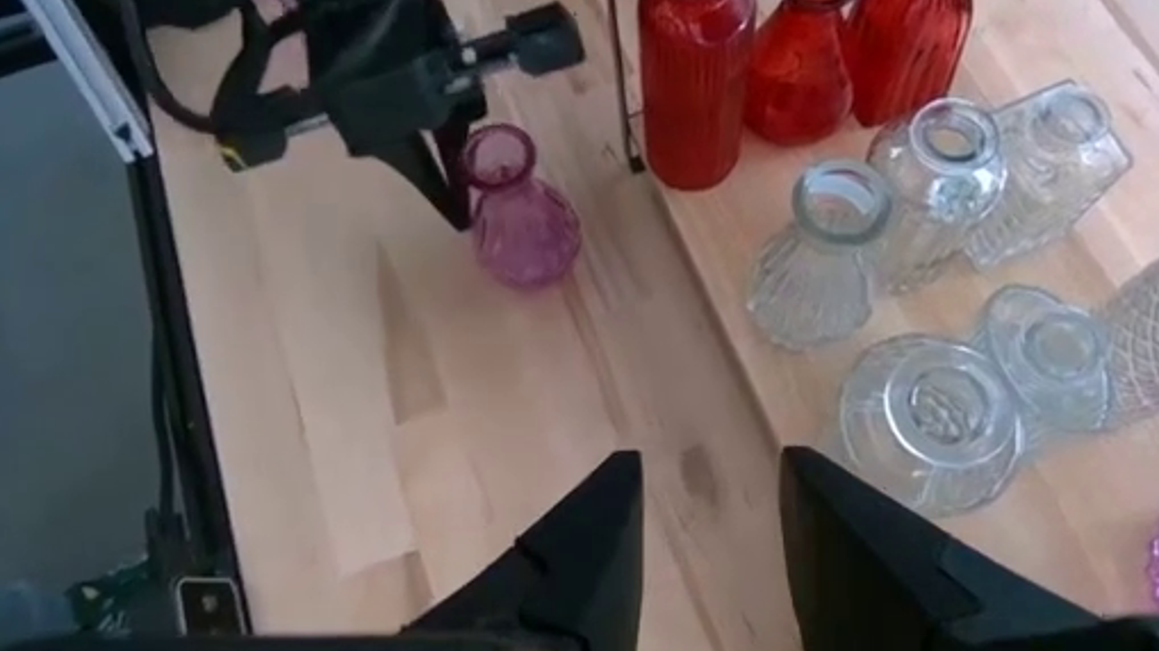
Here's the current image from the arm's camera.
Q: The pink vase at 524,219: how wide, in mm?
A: Somewhere near 50 millimeters.
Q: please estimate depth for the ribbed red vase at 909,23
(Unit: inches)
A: It's about 14.9 inches away.
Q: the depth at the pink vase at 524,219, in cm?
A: About 39.6 centimeters.
